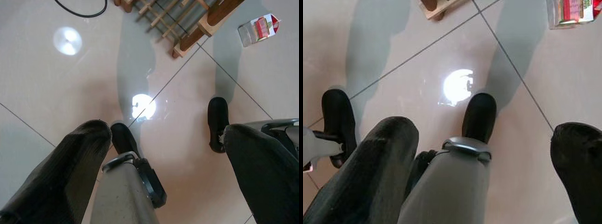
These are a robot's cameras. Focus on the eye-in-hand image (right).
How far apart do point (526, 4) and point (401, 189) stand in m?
0.597

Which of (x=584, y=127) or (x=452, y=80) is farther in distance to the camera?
(x=452, y=80)

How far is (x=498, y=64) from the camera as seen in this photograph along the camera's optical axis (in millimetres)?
631

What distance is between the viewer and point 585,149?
0.256 ft

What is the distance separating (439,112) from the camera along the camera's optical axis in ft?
2.179

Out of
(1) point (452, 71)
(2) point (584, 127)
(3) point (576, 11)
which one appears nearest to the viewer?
(2) point (584, 127)

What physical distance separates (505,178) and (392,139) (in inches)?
24.36

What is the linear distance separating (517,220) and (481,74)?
36.4 cm

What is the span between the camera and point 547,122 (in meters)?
0.635

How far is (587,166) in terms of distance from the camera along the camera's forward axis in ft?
0.253

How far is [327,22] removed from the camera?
0.655 meters

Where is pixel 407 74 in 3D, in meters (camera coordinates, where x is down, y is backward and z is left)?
(-0.089, -0.657, 0.108)

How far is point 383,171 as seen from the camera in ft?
0.221

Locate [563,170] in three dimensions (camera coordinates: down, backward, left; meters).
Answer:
(0.020, -0.093, -0.038)

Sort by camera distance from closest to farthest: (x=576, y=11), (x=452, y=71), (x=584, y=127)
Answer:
1. (x=584, y=127)
2. (x=576, y=11)
3. (x=452, y=71)

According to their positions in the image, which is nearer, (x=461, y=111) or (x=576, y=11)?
(x=576, y=11)

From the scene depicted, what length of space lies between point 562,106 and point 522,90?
95 mm

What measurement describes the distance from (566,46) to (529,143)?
0.238 meters

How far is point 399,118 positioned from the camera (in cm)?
9.7

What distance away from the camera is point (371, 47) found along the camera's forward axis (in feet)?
2.144

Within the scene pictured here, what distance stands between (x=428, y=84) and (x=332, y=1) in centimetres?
30.2

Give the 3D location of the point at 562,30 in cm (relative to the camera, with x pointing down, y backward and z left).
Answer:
(-17.8, -59.0, -24.3)
